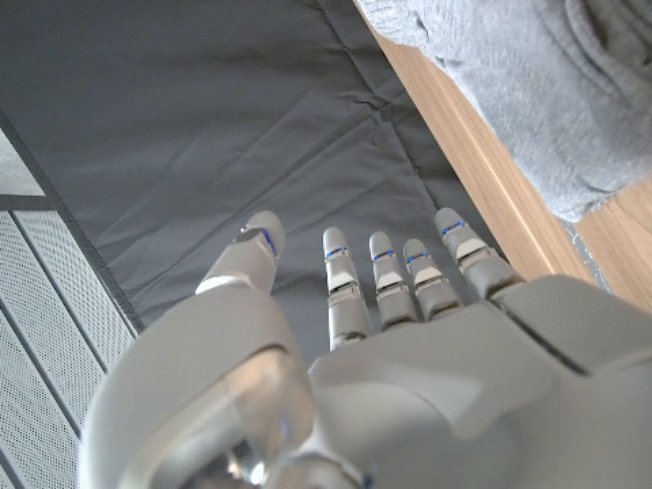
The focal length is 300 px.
Let me know the depth of the point at (607, 247).
Options: 5.4 inches | 8.5 inches | 21.2 inches | 13.5 inches
Answer:
8.5 inches
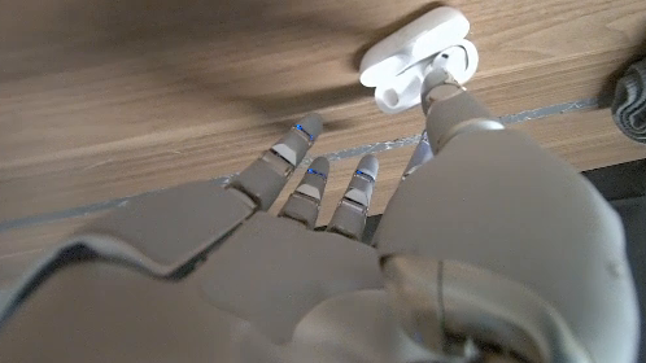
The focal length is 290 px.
Let me know the depth of the point at (196, 43).
Options: 1.5 inches | 12.3 inches | 6.0 inches | 3.0 inches
Answer:
6.0 inches
